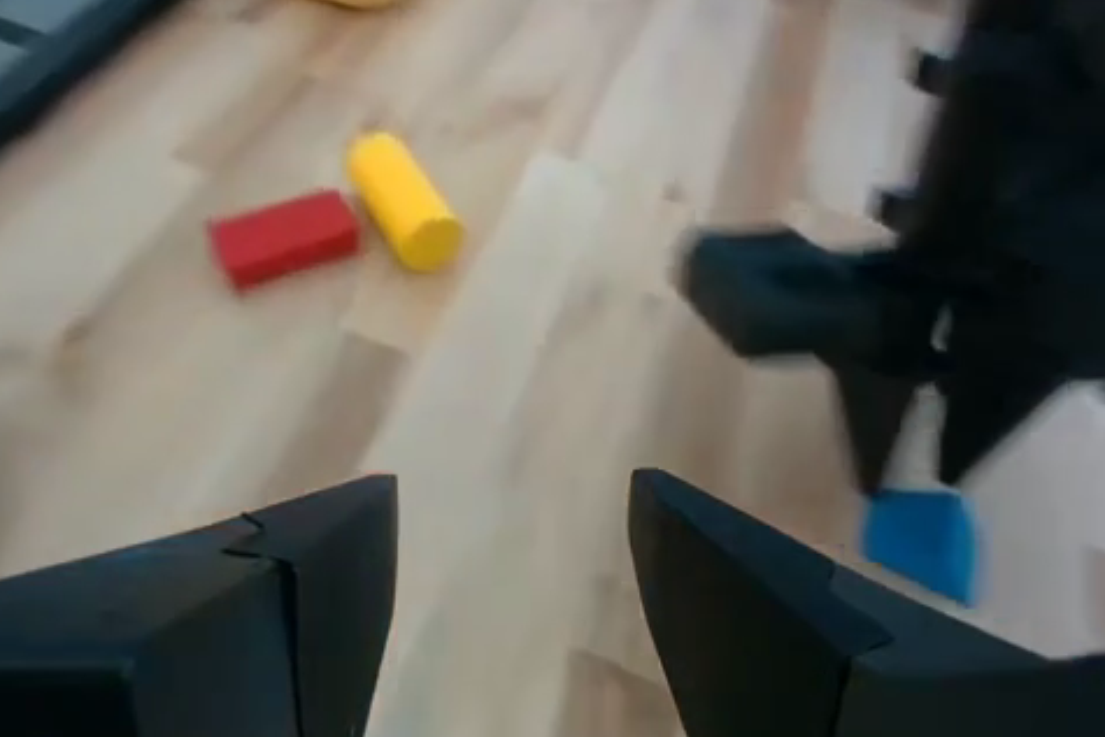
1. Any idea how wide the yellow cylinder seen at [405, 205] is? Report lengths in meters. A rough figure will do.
Around 0.03 m, I'd say.
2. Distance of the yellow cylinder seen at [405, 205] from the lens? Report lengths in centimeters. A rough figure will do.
The depth is 32 cm.
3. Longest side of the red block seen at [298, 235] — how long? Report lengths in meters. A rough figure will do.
close to 0.06 m
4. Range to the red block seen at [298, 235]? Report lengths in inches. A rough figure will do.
Approximately 13 in.
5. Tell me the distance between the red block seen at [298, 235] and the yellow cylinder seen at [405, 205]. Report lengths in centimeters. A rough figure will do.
5 cm
